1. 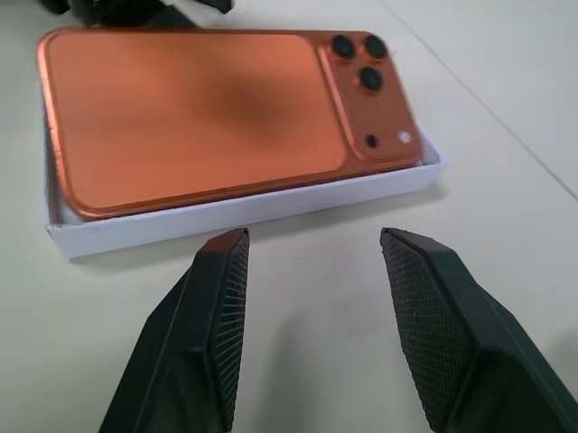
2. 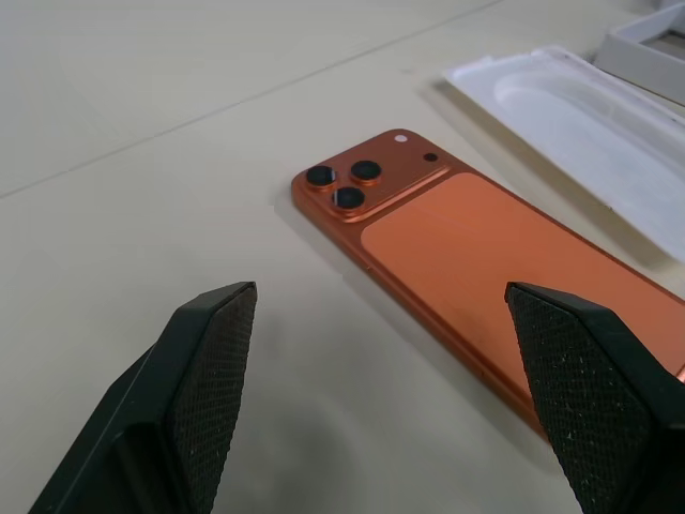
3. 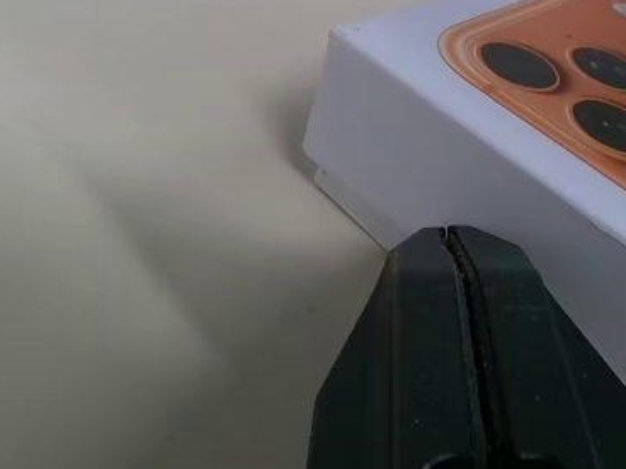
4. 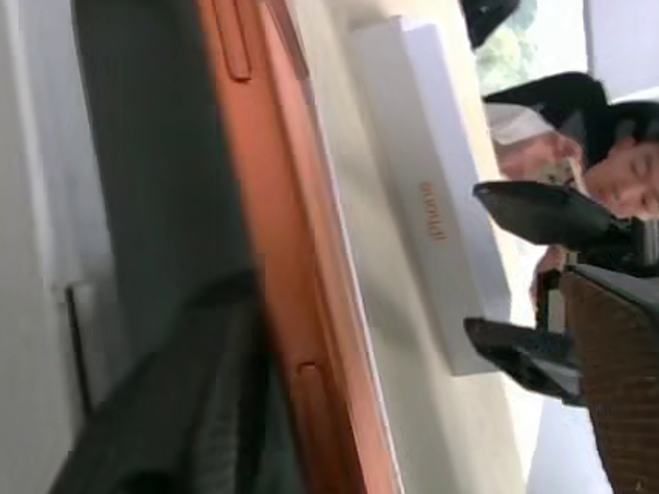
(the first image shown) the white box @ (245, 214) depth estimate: 15 centimeters
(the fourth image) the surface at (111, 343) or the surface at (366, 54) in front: The surface at (111, 343)
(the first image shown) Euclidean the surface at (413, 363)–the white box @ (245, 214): 9 centimeters
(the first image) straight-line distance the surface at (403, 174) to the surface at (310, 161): 5 centimeters
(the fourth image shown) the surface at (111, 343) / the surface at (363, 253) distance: 17 centimeters
